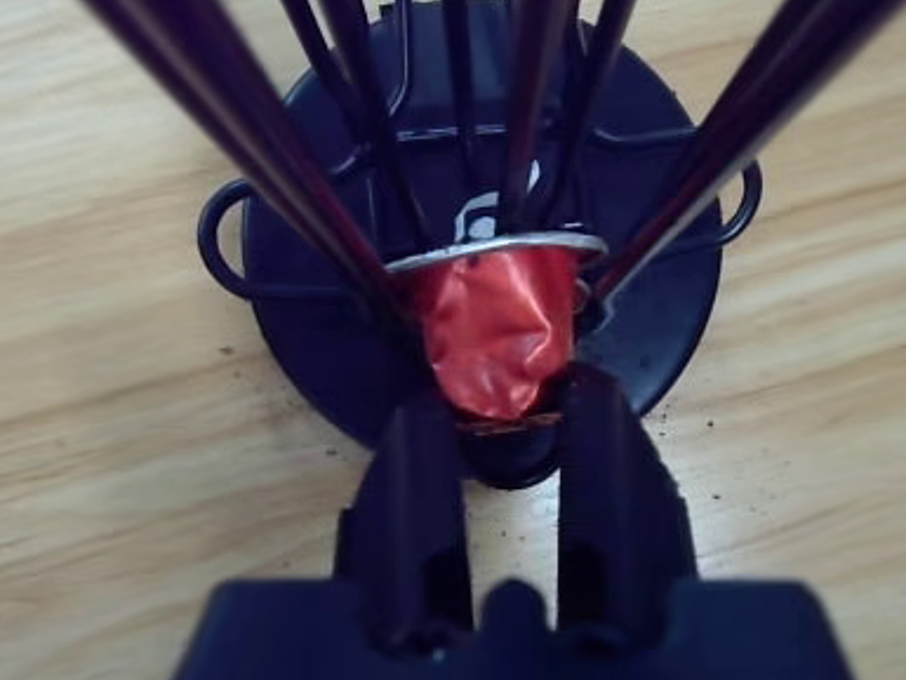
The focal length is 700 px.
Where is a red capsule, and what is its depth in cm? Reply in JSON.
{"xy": [495, 325], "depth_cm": 11.4}
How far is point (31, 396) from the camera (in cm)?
16.2
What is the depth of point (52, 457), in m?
0.163
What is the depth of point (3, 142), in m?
0.162
